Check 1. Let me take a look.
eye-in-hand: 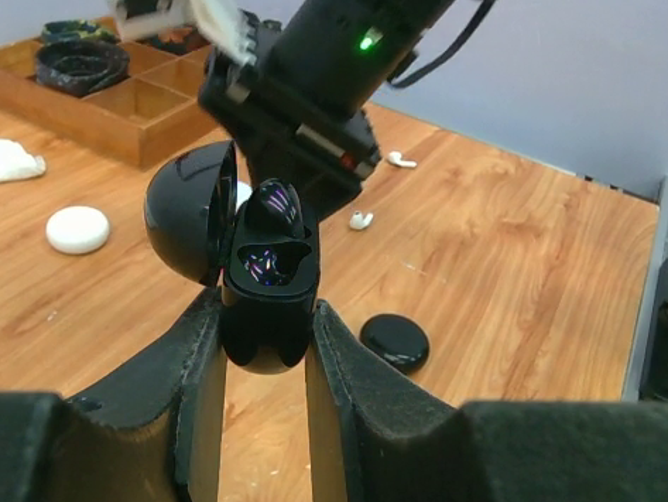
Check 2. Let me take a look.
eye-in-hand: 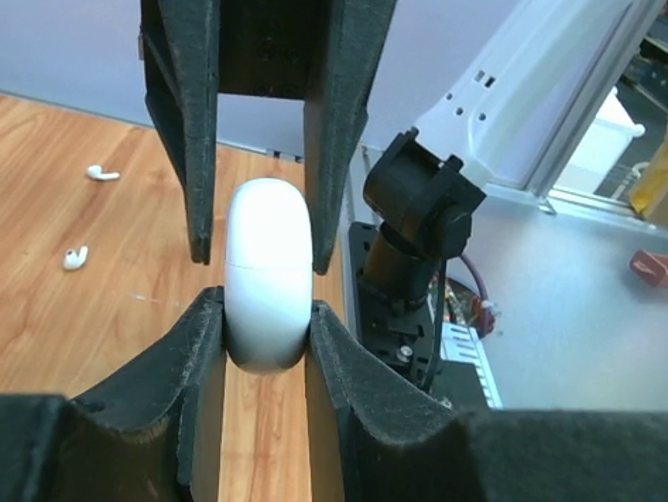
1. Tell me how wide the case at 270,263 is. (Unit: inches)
0.8
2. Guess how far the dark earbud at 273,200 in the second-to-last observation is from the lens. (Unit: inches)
4.9
